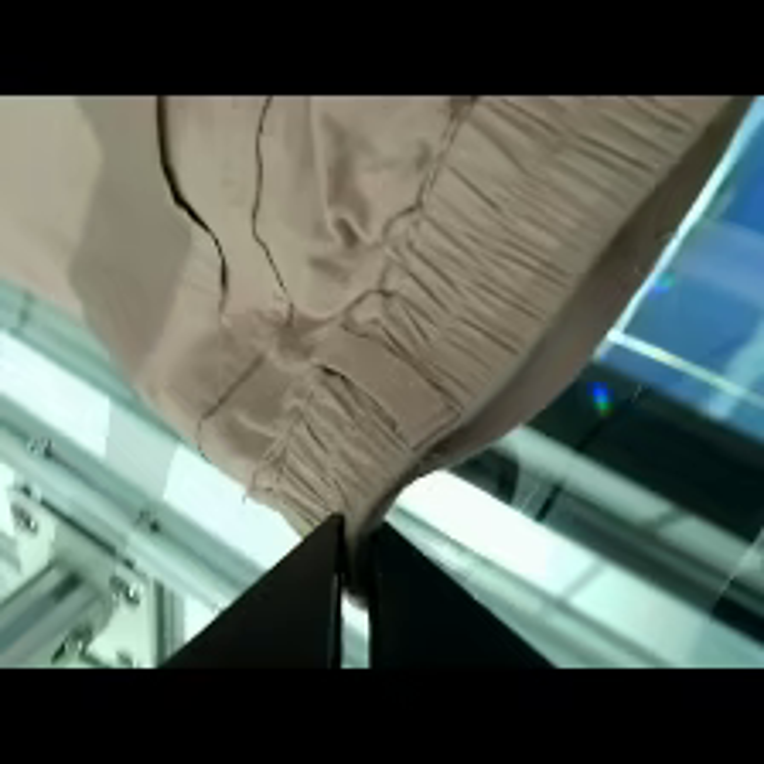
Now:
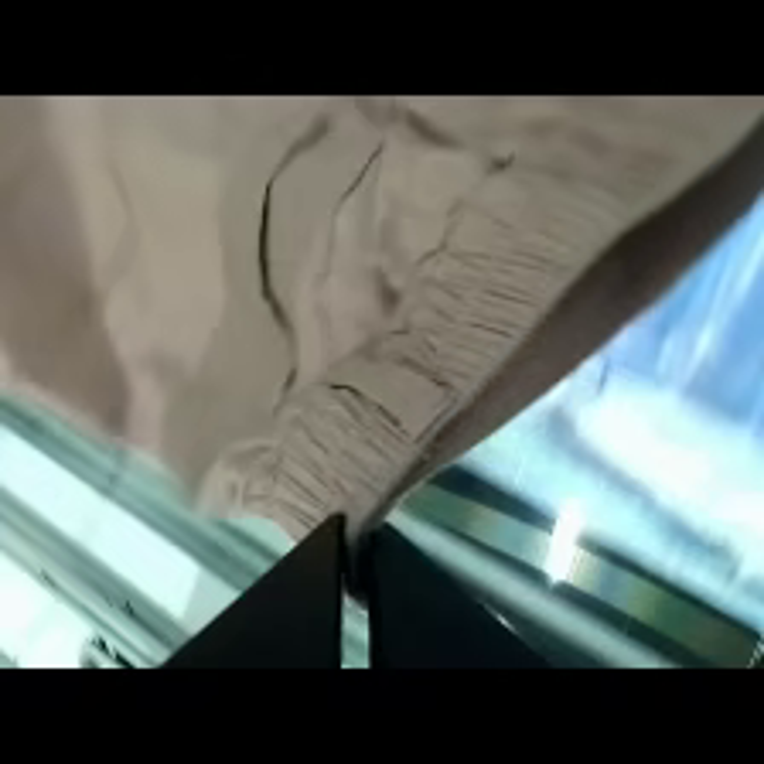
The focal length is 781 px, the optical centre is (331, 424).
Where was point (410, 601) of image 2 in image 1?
on the gripper
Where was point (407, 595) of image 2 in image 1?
on the gripper
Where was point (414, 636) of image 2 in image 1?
on the gripper
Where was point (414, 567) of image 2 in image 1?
on the gripper
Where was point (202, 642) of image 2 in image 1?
on the gripper
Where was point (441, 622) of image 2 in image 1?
on the gripper
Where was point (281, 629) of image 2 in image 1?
on the gripper
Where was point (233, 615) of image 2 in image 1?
on the gripper
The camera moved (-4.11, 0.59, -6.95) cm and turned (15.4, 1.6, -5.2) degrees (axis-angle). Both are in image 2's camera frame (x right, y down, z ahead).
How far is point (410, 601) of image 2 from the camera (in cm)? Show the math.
In image 1: it moves with the camera, so can't triangulate
Depth ≈ 12.2 cm
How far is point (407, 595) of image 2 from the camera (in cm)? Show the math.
In image 1: it moves with the camera, so can't triangulate
Depth ≈ 12.5 cm
